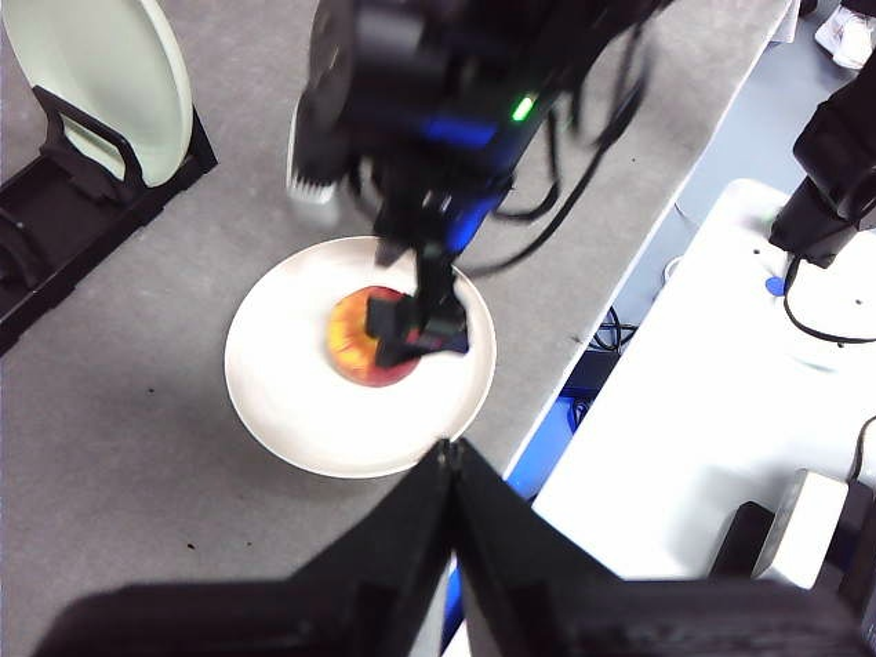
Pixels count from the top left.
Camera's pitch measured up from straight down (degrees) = 27°
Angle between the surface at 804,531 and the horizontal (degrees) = 3°
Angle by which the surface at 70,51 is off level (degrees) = 65°
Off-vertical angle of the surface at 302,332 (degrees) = 85°
